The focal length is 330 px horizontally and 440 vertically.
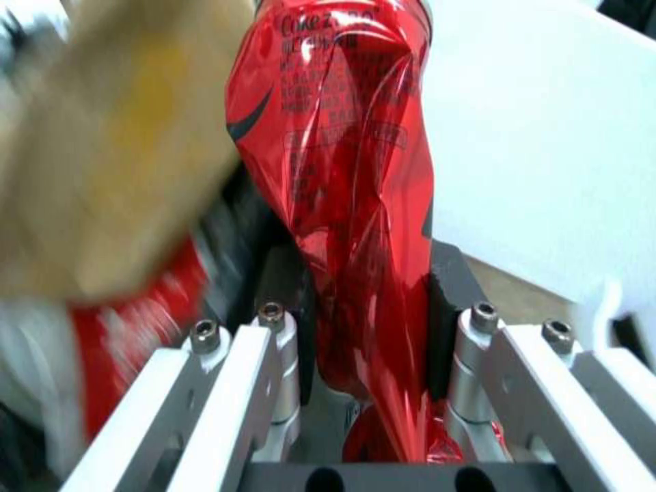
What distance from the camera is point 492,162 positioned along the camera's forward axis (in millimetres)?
620

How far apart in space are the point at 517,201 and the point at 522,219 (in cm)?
4.1

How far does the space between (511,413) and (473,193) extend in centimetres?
66.0

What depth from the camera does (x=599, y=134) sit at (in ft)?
1.800

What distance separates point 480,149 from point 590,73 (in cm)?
17.1

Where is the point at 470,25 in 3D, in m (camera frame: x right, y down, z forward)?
(0.208, -0.243, 0.491)

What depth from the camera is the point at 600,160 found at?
576 millimetres

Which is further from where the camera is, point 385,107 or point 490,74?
point 490,74

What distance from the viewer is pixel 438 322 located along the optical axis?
9.0 cm

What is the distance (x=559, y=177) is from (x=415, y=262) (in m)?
0.659

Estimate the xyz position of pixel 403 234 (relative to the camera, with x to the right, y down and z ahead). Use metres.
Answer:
(0.020, -0.002, 0.090)

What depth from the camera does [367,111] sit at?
0.088m

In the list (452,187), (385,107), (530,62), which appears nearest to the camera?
(385,107)

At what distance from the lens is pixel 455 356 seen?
8.6 cm

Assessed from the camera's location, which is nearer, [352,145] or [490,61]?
[352,145]

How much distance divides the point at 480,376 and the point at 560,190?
683mm

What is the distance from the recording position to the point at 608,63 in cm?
48.5

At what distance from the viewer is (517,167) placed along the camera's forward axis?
615 millimetres

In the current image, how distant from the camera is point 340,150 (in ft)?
0.295

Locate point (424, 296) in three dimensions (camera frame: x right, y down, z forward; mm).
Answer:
(27, 11, 95)

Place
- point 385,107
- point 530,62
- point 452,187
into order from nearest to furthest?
point 385,107 → point 530,62 → point 452,187

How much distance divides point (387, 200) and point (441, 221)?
2.256 feet

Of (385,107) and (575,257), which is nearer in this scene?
(385,107)
